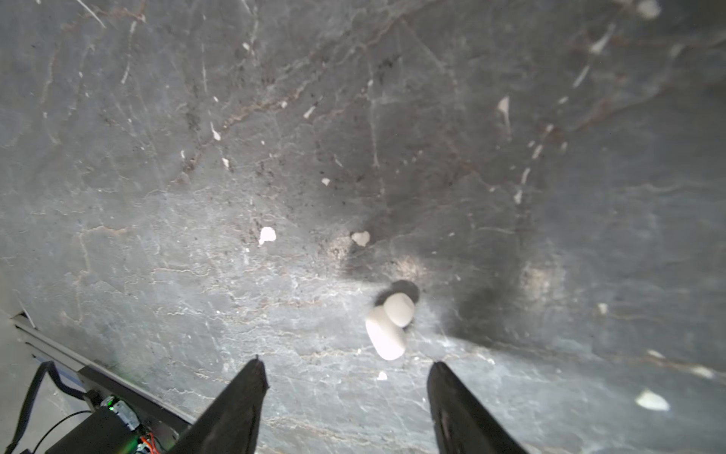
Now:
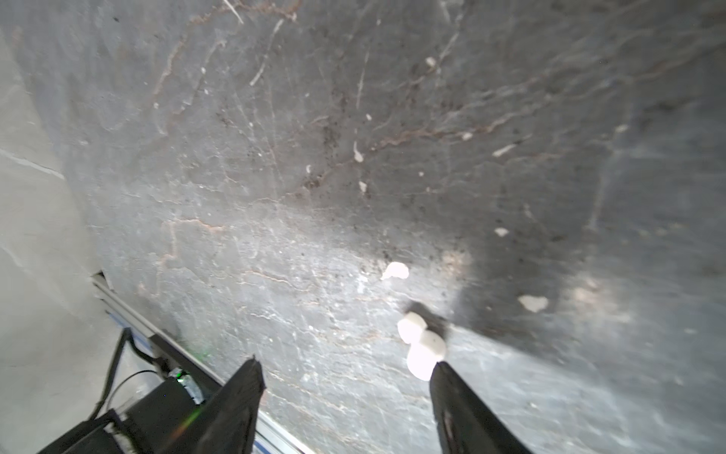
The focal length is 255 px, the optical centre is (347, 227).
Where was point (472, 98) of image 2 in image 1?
[279, 72]
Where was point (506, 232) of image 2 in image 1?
[328, 180]
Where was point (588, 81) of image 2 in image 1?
[342, 50]
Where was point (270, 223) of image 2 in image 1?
[164, 214]
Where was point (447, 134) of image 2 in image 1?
[271, 105]
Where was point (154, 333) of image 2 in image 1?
[85, 365]
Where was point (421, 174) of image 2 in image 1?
[263, 142]
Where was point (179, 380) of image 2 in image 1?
[111, 408]
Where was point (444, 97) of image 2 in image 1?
[262, 74]
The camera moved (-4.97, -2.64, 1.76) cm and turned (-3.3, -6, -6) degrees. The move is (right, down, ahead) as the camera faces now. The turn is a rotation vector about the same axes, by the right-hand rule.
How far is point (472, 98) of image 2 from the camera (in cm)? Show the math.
Match in image 1: (279, 72)
Lens distortion: small, but non-square pixels can throw off triangulation
Depth by eye ≈ 8.1 cm
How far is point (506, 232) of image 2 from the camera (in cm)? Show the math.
Match in image 1: (328, 180)
Lens distortion: small
Corrected for the turn = (328, 180) rotated by (3.3, 6, 6) degrees = (360, 164)
Parallax in x = 360 - 506 = -146 px
Pixels from centre = 360 - 347 = 13 px
Depth = (focal length · move right - pixels from centre · move ahead) / parallax = (255 · (-4.97) - 13 · 1.76) / (-146) = (-1267.35 - 22.88) / (-146) = -1290.23 / (-146) = 8.8 cm
